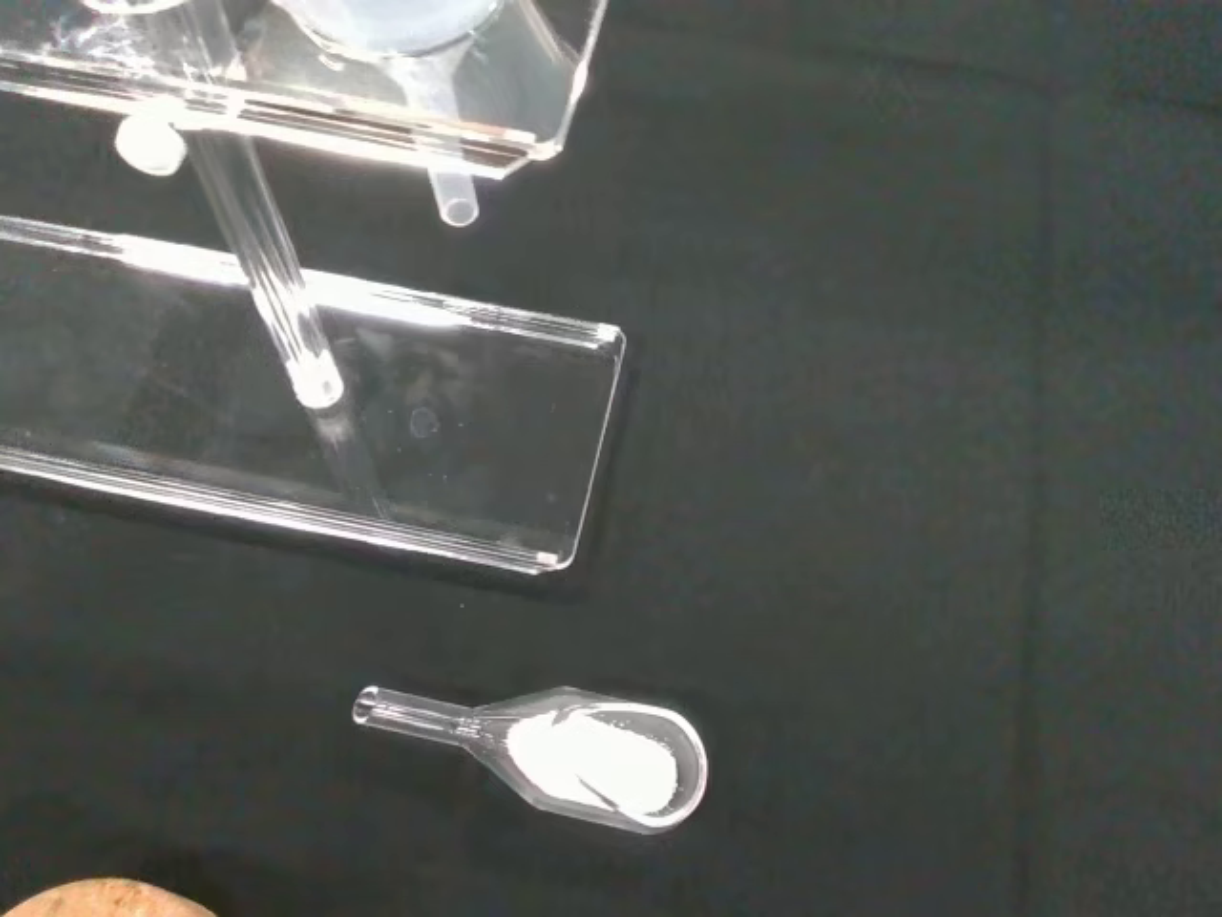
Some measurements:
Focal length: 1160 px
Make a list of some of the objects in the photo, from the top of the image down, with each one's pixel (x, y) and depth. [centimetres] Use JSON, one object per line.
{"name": "clear acrylic stand", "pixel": [249, 384], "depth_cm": 41.0}
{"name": "glass weighing funnel", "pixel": [575, 753], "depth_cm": 34.3}
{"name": "white powder", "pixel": [579, 757], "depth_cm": 34.3}

